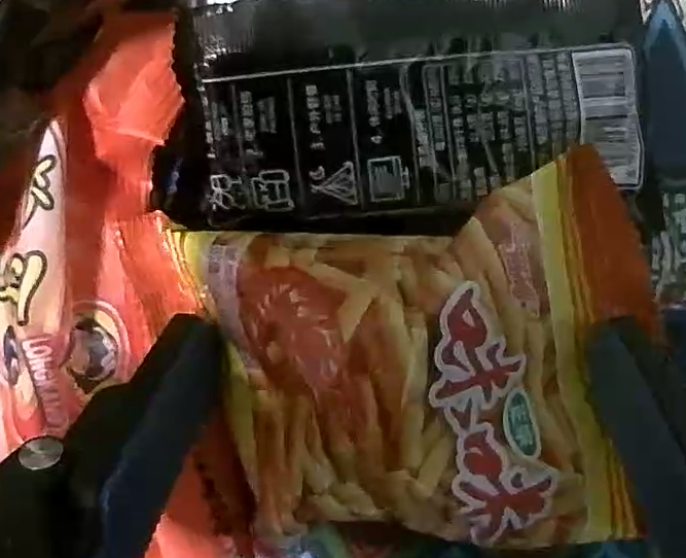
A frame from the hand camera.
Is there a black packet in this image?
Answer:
Yes.
